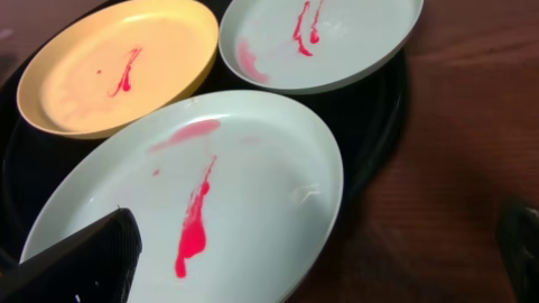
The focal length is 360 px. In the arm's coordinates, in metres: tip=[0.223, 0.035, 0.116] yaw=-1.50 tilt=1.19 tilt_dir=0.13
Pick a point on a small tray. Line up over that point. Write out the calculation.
Small tray: at (20, 161)
Spot straight below the gripper: below the picture
Offset right in the picture ~ -0.250 m
Offset up in the picture ~ 0.122 m
Picture right, in the arm's axes = (cos(yaw), sin(yaw)) = (cos(-1.50), sin(-1.50)) = (0.071, -0.997)
Picture up, in the arm's axes = (-sin(yaw), cos(yaw)) = (0.997, 0.071)
Move = offset right * picture right + offset up * picture up = -0.250 * (0.071, -0.997) + 0.122 * (0.997, 0.071) = (0.104, 0.258) m
New position = tip + move = (0.223, 0.035) + (0.104, 0.258) = (0.327, 0.293) m
Length of the move = sqrt(0.104**2 + 0.258**2) = 0.278 m
Lined up already (within 0.02 m)? 0.278 >= 0.02, so no
